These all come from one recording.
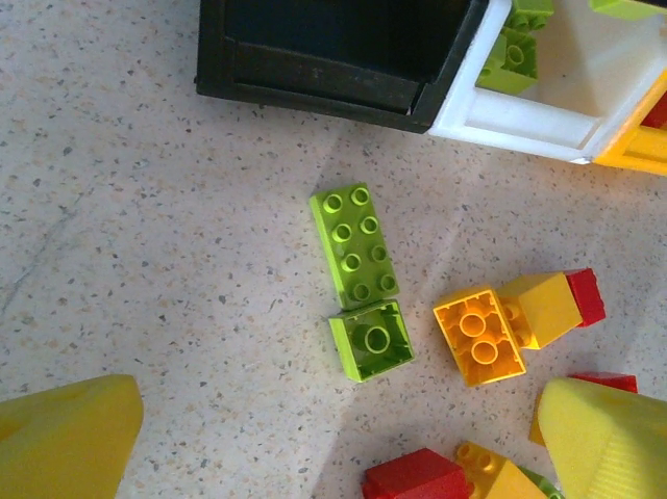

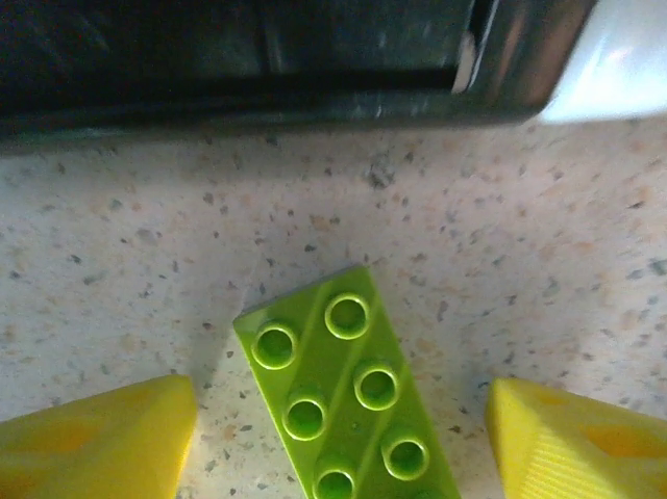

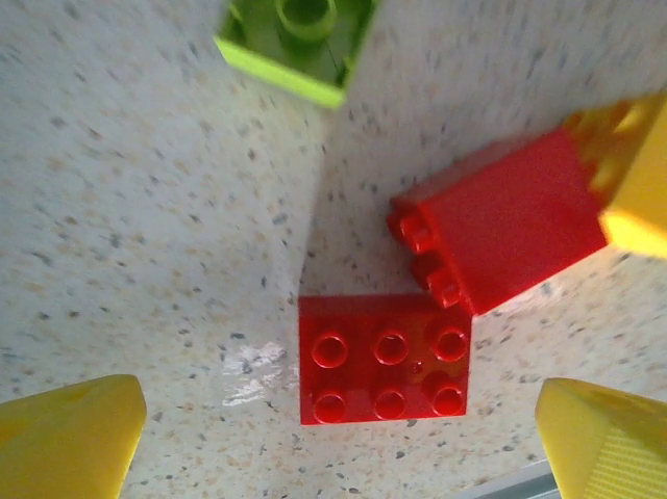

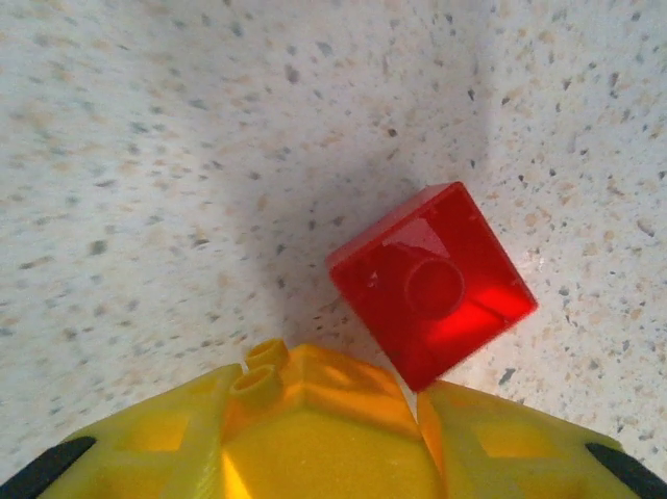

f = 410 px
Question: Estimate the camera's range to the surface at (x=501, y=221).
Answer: around 10.5 centimetres

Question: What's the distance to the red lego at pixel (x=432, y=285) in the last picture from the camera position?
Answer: around 8.2 centimetres

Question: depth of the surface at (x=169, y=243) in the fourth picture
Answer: around 9.9 centimetres

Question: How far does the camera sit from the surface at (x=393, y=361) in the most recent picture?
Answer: around 8.3 centimetres

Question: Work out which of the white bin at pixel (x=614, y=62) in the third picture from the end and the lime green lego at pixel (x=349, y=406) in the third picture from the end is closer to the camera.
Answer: the white bin

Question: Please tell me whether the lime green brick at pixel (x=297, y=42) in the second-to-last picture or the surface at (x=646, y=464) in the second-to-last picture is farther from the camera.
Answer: the lime green brick at pixel (x=297, y=42) in the second-to-last picture

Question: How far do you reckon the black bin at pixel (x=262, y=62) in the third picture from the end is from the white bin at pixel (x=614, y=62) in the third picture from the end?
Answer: around 5.1 centimetres

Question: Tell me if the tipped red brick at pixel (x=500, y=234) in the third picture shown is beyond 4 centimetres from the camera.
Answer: yes

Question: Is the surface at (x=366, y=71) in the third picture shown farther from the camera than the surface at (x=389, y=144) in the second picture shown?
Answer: yes

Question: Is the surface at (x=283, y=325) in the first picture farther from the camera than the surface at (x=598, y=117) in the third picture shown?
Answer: yes

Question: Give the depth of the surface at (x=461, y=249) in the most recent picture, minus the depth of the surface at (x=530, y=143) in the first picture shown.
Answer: -15.3 centimetres

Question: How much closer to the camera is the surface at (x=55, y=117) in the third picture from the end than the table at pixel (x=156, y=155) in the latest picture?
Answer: 3.4 centimetres

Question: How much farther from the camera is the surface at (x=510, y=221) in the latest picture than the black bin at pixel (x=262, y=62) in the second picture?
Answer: 4.6 centimetres

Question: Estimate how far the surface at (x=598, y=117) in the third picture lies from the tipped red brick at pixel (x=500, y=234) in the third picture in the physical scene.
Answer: around 4.9 centimetres

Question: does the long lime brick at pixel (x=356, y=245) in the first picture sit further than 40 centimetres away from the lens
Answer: no

